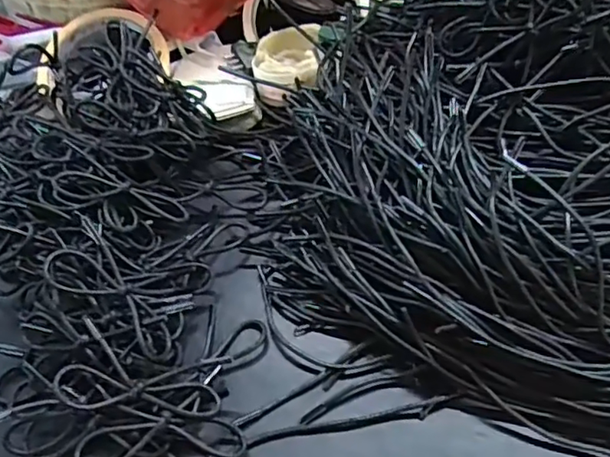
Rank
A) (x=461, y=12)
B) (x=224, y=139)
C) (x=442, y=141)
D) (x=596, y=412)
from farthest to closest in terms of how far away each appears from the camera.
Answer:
(x=224, y=139)
(x=461, y=12)
(x=442, y=141)
(x=596, y=412)

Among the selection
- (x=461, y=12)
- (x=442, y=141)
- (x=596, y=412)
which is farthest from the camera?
(x=461, y=12)

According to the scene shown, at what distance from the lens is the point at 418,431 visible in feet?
0.919

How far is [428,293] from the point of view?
0.922 ft

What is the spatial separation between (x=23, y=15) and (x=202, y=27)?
146 mm

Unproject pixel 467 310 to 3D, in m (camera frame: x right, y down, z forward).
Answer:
(0.075, 0.038, 0.277)

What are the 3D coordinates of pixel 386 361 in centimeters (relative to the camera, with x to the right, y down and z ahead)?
(4.1, 6.7, 30.1)

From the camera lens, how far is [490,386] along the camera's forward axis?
276mm

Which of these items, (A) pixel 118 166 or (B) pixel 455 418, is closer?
(B) pixel 455 418

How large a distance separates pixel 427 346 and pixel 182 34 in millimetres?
282

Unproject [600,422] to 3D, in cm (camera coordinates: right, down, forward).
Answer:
(13.1, 8.6, 26.7)

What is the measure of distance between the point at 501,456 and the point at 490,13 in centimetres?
24.3

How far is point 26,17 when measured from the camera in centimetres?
45.9

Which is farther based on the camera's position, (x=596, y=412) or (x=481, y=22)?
(x=481, y=22)

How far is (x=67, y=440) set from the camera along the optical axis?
0.280m

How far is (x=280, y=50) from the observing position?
41.2cm

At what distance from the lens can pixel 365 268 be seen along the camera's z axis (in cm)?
30.6

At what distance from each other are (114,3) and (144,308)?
0.858ft

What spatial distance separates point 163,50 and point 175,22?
21 millimetres

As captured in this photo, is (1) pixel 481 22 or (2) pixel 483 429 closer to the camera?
(2) pixel 483 429

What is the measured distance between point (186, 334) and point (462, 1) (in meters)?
0.251

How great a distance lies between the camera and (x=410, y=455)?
272mm

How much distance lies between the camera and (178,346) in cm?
30.6
